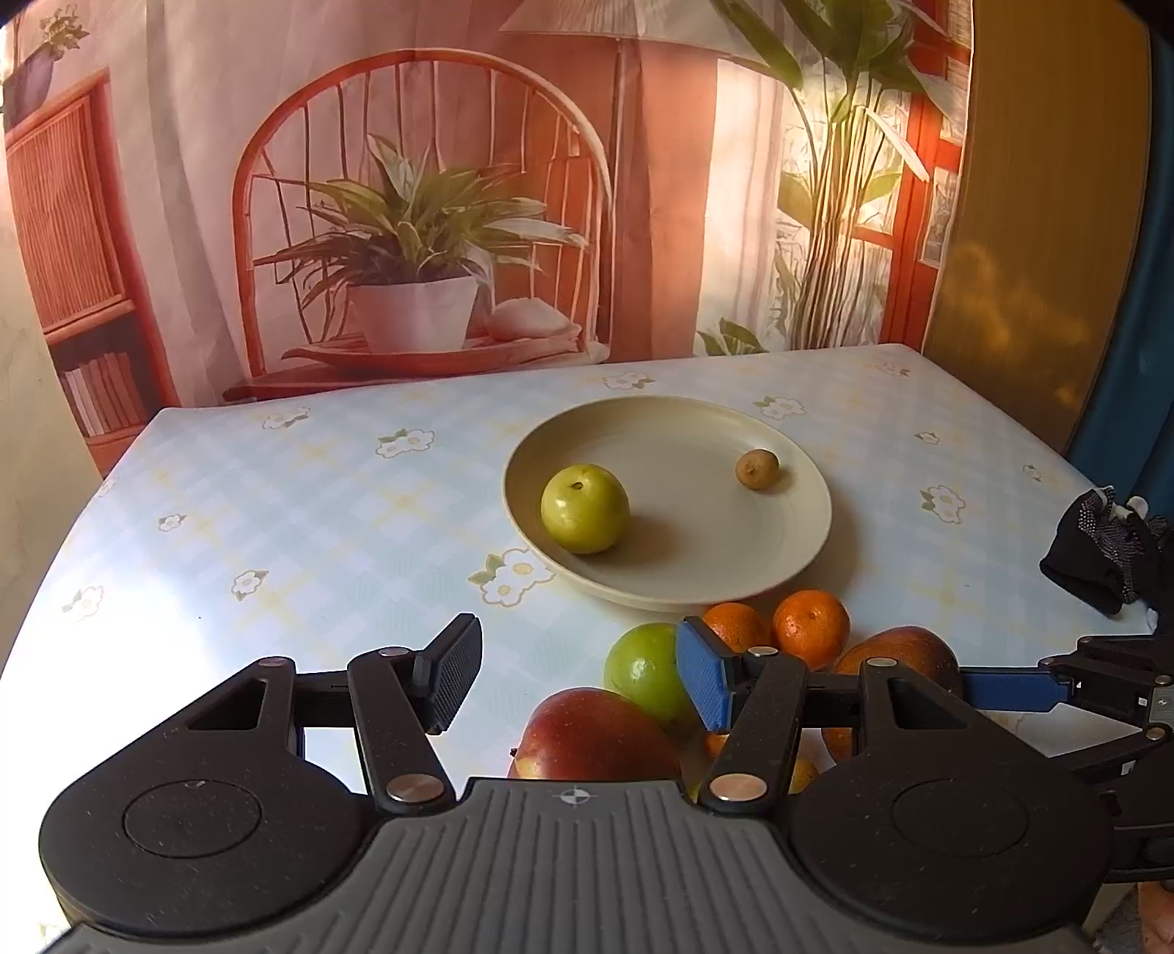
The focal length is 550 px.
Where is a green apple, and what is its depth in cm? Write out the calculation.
Pixel: (585, 501)
Edges: (561, 470), (607, 547)
Size in the image = √((607 - 561)² + (547 - 470)²) = 90 px
Physical size ≈ 4.6 cm
Depth = focal length × physical size / size in the image = 550 × 4.6 / 90 = 28.1 cm
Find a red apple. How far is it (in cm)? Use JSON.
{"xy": [585, 733], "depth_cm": 16.1}
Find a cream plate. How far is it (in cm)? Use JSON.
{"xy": [703, 541], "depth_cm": 30.8}
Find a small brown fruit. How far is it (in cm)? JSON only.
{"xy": [756, 468], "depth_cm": 33.2}
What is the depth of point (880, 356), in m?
0.551
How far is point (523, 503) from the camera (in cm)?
31.0
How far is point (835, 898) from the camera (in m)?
0.040
